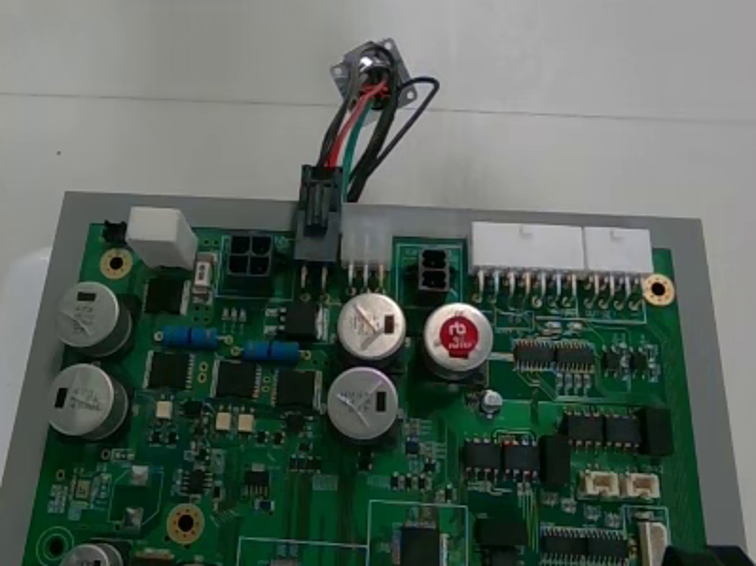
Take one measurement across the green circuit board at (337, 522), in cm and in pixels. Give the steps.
Physical size ~ 17.4 cm
Edges: (34, 506), (703, 542)
Size in the image = sqrt((703 - 34)**2 + (542 - 506)**2) = 670 px
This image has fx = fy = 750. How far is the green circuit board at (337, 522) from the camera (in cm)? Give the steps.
Depth = focal length * physical size / size in the image = 750 * 17.4 / 670 = 19.5 cm
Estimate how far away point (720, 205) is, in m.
0.369
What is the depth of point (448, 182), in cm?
37.9
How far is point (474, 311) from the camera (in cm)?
19.6
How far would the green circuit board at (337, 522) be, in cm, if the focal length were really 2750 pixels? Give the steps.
Depth = focal length * physical size / size in the image = 2750 * 17.4 / 670 = 71.4 cm
